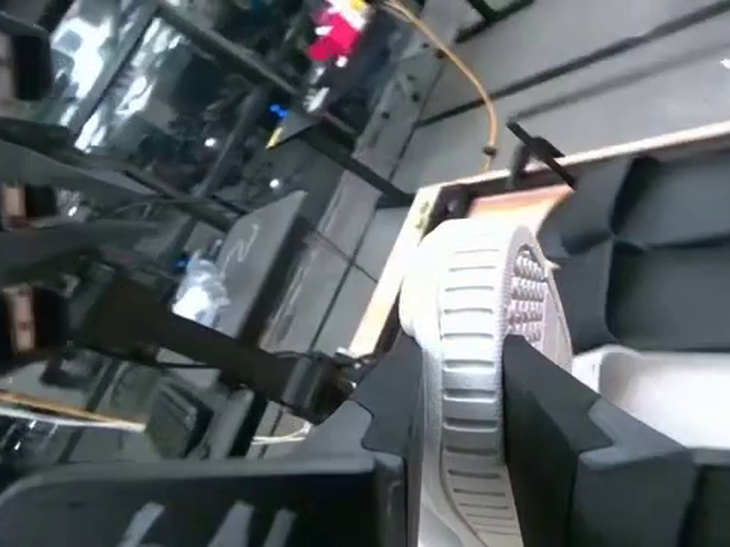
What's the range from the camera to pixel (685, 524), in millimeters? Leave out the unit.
42
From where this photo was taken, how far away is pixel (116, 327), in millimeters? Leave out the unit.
521
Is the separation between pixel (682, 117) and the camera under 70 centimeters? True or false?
False.
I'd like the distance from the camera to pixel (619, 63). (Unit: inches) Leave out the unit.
83.0
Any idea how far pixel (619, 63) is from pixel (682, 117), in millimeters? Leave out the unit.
573
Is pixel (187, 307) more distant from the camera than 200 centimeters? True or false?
False.
